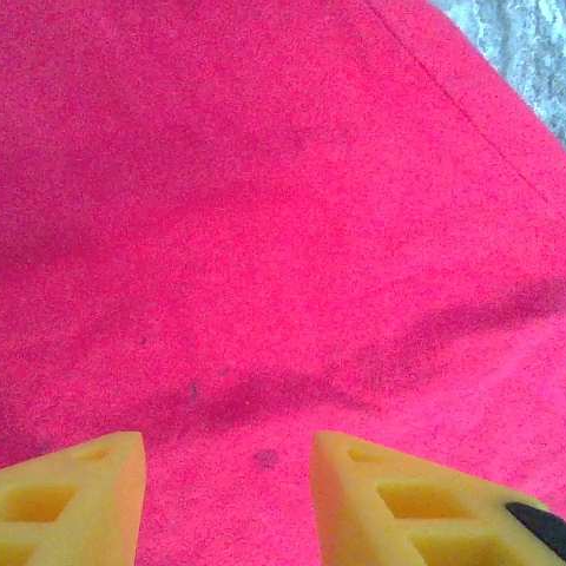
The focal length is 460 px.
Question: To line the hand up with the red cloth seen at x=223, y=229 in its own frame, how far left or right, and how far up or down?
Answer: 0.001 meters to the left, 0.023 meters up

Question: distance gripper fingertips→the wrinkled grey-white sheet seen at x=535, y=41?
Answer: approx. 0.211 meters

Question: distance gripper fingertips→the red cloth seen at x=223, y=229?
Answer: approx. 0.077 meters

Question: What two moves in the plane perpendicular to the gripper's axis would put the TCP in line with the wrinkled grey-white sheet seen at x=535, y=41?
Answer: 0.128 meters to the right, 0.080 meters up

